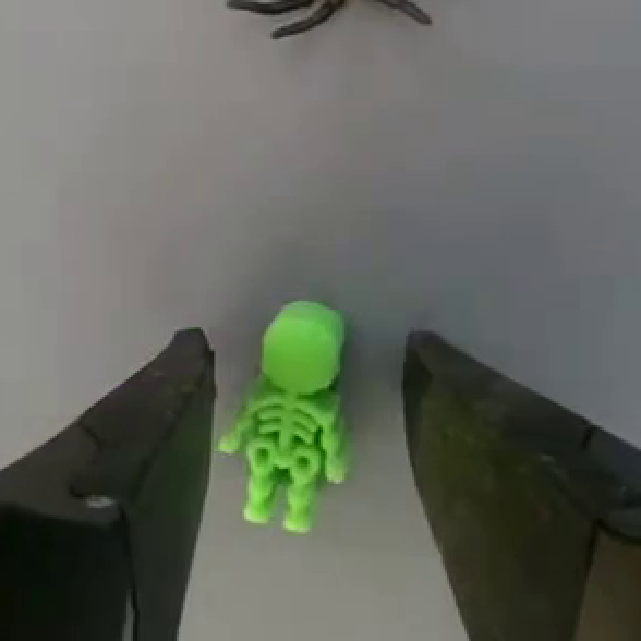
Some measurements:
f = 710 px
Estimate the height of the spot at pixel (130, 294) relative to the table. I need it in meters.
0.000
